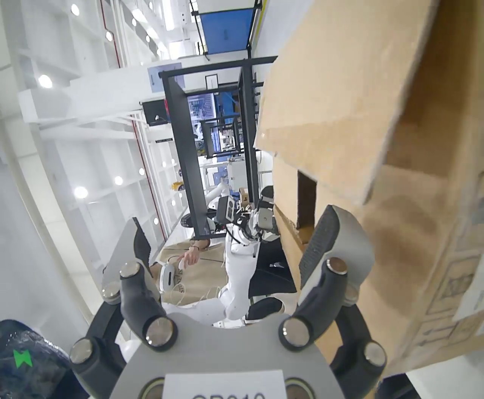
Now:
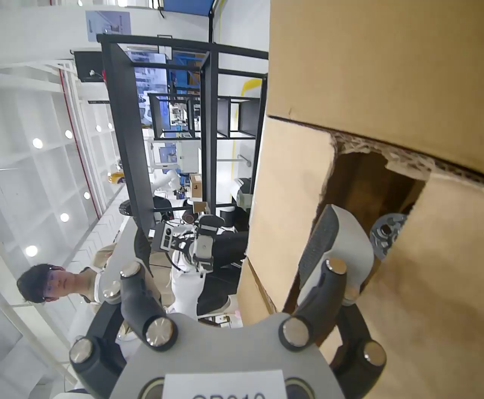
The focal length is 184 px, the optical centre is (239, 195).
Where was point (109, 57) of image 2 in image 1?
[168, 90]
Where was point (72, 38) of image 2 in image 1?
[139, 91]
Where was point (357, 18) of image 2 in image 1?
out of view
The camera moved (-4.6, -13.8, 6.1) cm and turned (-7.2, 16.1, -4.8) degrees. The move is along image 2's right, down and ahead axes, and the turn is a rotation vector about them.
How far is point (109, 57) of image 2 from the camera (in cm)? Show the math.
In image 1: (168, 90)
Lens distortion: too large to triangulate
Depth ~ 52.8 cm
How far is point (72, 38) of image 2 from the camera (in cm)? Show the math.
In image 1: (139, 91)
Lens distortion: too large to triangulate
Depth ~ 242.4 cm
